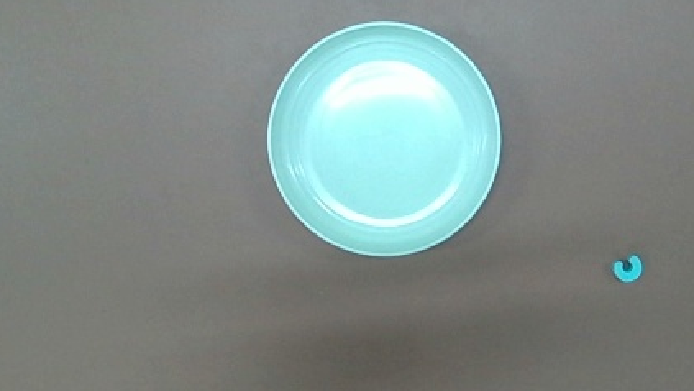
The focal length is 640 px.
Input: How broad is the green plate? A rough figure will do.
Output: It's about 20 centimeters across.
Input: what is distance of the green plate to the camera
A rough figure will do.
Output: 55 centimeters.
